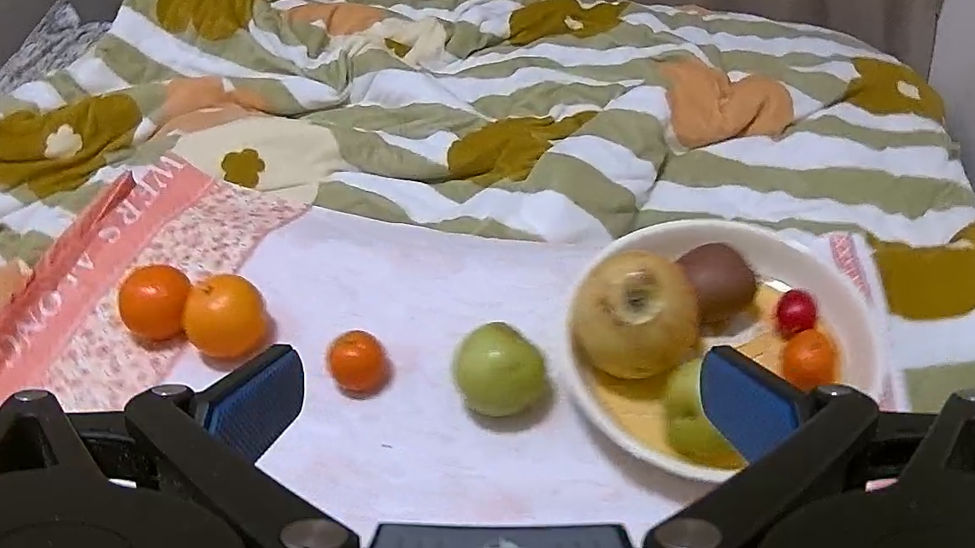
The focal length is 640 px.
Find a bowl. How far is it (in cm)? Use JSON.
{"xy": [767, 247], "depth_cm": 41.4}
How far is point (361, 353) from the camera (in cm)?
36.7
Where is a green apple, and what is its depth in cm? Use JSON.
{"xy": [496, 367], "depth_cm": 33.6}
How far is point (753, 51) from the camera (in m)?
1.108
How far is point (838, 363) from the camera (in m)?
0.331
